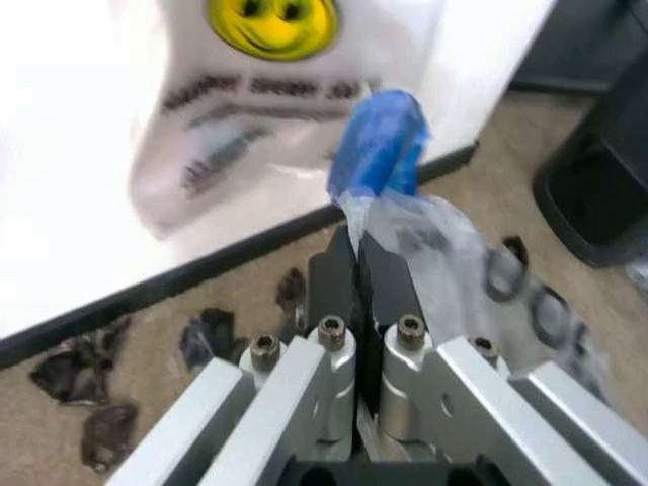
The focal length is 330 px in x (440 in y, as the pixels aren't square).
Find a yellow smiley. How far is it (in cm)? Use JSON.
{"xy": [268, 29], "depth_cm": 29.8}
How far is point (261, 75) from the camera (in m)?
0.33
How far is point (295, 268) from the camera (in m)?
0.60
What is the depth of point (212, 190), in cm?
37.4
